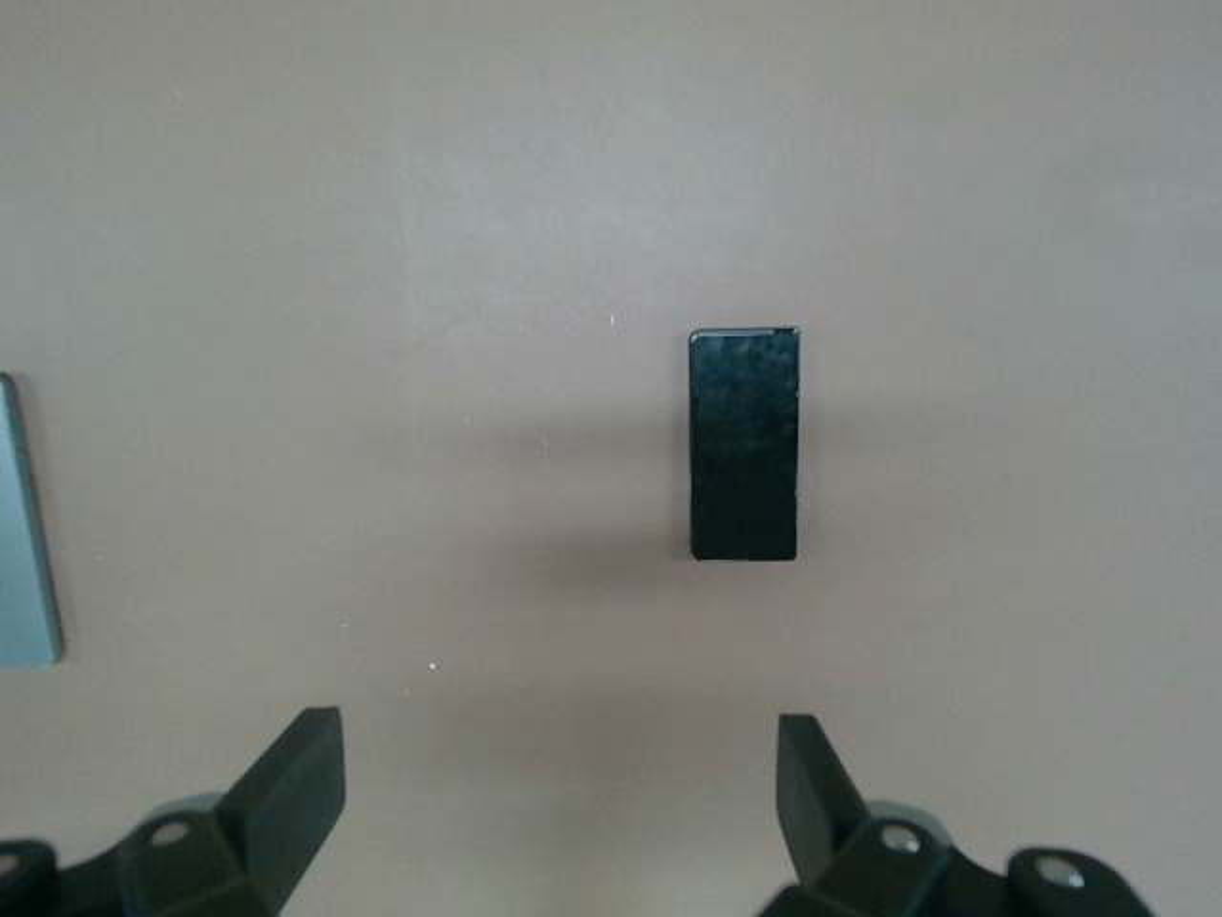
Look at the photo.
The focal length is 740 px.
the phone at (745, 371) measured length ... 0.15 meters
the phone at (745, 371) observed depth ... 0.48 meters
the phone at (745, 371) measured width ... 0.07 meters
